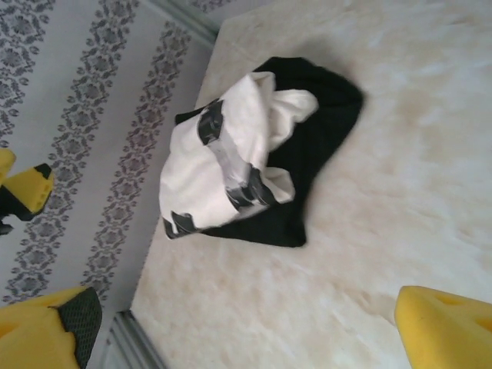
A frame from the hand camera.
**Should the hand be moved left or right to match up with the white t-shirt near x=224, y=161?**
left

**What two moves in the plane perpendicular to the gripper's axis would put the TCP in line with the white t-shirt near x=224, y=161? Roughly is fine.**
28 millimetres to the left / 71 millimetres down

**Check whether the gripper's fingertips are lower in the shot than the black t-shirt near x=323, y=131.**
yes

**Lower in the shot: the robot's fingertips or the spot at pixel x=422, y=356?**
the spot at pixel x=422, y=356

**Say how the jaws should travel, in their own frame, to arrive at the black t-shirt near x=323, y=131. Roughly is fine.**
101 millimetres to the right / 32 millimetres down / 316 millimetres forward

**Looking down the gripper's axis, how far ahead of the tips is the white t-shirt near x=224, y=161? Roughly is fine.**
307 millimetres

